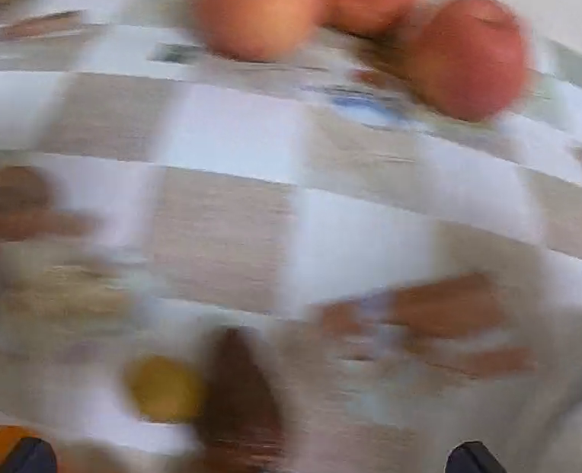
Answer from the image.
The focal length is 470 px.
need distance the desk located at [225, 241] to the small yellow fruit located at [164, 389]
Roughly is fine. Reply in plain English. -> Somewhere around 7 cm.
From where the camera sits, does the small yellow fruit located at [164, 389] lie nearer than the desk located at [225, 241]? -> yes
Tell me how far into the scene pixel [55, 189] sits, measured from the camera. Roughly is fine. Reply in plain English. -> 20 cm or so.
Is the dark brown scaly fruit located at [240, 416] more distant from the camera than 9 cm? -> yes
Estimate the distance from the camera to pixel [304, 113]. Roughly is fine. Reply in plain English. -> That's 24 cm.
depth of pixel [253, 278]
Roughly is fine. Reply in plain English. -> Roughly 19 cm.
Which is closer to the camera if you compare pixel [62, 411] and pixel [447, 58]? Reply in plain English. -> That would be pixel [62, 411].
Estimate the distance from the camera to pixel [326, 138]. Roughly is fine. Reply in plain English. -> 23 cm or so.
